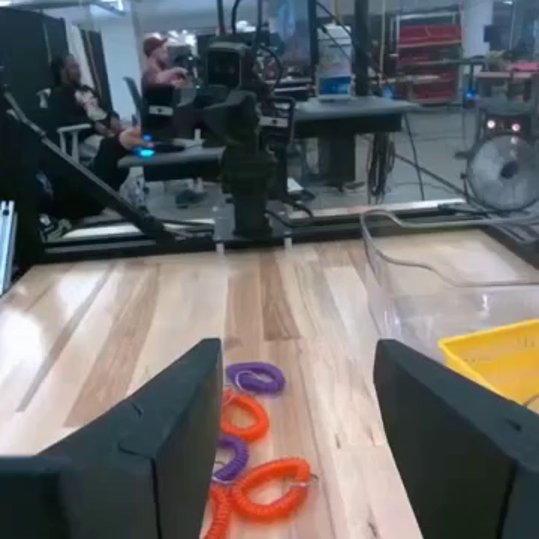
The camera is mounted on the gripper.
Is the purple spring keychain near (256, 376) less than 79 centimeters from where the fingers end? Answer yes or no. Yes
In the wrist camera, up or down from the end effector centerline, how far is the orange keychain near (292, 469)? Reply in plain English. The gripper's vertical error to the orange keychain near (292, 469), expressed in its own frame, is 19.7 centimeters down.
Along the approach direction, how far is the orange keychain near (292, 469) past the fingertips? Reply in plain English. Along where the gripper points, the separation between its tips and the orange keychain near (292, 469) is 17.9 centimeters.
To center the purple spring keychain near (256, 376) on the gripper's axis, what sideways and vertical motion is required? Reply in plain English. The in-plane displacement from the gripper axis to the purple spring keychain near (256, 376) amounts to 0.7 centimeters left and 19.4 centimeters down.
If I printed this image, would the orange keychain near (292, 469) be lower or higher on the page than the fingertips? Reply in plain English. The orange keychain near (292, 469) is lower in the image.
